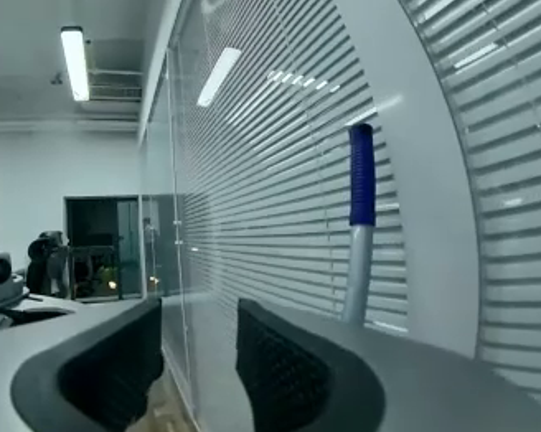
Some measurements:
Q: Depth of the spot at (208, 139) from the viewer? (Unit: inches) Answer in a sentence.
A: Seen from the camera, the spot at (208, 139) lies at a depth of 35.7 inches.
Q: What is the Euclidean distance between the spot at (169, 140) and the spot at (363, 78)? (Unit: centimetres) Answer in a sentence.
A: distance from the spot at (169, 140) to the spot at (363, 78) is roughly 147.6 centimetres
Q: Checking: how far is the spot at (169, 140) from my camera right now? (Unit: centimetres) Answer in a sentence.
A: Looking through the camera, the spot at (169, 140) is about 152.9 centimetres away.
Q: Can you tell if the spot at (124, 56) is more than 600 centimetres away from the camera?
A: no
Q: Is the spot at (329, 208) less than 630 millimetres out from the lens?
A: yes
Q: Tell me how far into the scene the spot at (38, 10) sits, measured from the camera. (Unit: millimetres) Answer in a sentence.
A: Along the camera's viewing axis, the spot at (38, 10) is 1354 millimetres out.
